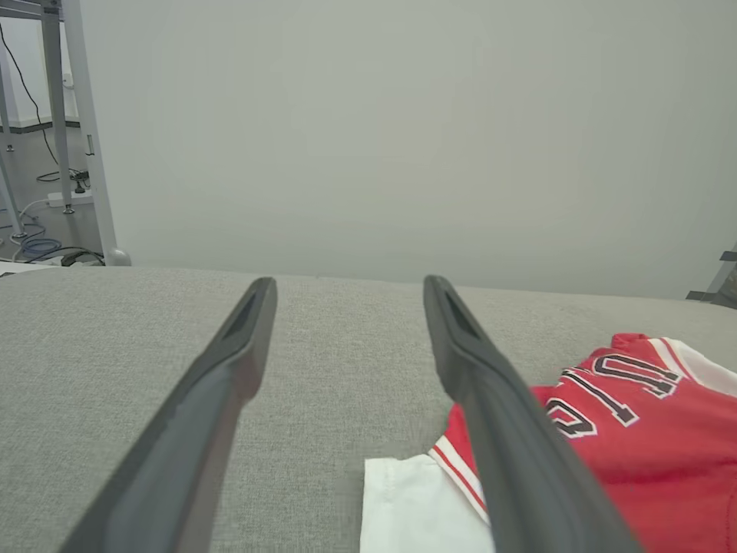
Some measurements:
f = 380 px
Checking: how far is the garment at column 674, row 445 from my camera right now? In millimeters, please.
249

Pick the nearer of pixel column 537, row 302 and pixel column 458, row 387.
pixel column 458, row 387

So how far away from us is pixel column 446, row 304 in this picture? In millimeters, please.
95

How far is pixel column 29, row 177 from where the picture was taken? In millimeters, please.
1542

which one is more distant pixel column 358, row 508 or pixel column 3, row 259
pixel column 3, row 259

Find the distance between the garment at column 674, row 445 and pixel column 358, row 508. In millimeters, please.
203

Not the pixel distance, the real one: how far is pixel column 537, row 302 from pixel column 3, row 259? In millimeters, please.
1368

